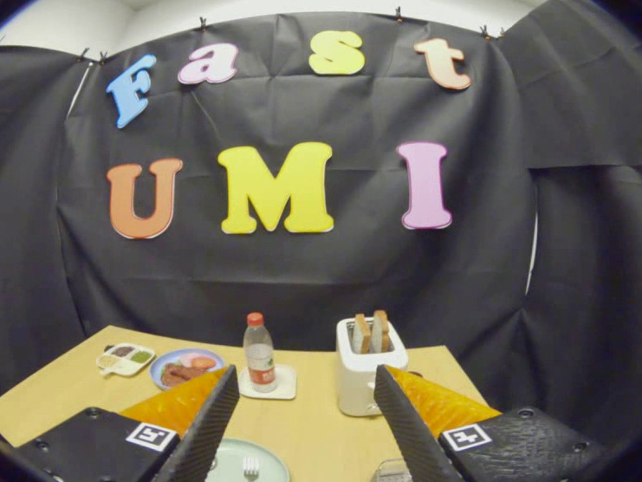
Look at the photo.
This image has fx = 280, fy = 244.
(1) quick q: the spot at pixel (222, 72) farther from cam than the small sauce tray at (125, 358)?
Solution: yes
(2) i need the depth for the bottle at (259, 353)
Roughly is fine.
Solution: 509 millimetres
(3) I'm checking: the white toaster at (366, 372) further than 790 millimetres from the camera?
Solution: no
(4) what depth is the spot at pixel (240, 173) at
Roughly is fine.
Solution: 820 millimetres
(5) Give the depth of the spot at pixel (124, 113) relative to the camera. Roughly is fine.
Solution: 782 millimetres
